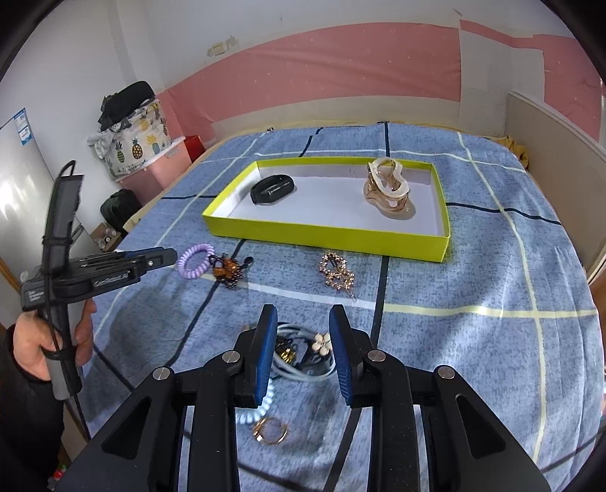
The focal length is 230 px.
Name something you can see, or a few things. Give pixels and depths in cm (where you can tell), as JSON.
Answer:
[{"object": "thin black cable", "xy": [47, 301]}, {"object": "blue checked bedspread", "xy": [474, 265], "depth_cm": 18.4}, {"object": "dark sleeve", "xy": [22, 408]}]

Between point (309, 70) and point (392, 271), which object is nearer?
point (392, 271)

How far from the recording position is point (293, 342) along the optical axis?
0.554ft

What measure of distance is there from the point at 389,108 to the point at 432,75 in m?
0.350

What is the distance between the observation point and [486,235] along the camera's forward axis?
20.3 centimetres

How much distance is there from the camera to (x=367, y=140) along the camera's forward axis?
0.412 metres

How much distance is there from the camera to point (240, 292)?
21.9 cm

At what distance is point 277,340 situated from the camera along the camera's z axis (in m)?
0.168

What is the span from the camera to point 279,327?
0.577 ft

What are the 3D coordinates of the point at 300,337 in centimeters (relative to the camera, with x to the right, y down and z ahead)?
(-0.1, 6.4, 17.2)

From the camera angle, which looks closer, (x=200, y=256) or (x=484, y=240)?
(x=484, y=240)

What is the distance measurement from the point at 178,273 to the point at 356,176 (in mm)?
275

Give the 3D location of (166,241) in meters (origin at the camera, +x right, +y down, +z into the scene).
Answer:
(-0.207, -0.019, 0.314)

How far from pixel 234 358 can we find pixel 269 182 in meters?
0.288

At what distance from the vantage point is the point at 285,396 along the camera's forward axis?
146mm

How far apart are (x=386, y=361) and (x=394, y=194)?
198mm

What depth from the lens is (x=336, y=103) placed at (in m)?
1.172

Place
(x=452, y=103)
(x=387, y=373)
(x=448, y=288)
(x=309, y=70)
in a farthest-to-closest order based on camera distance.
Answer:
(x=309, y=70), (x=452, y=103), (x=448, y=288), (x=387, y=373)
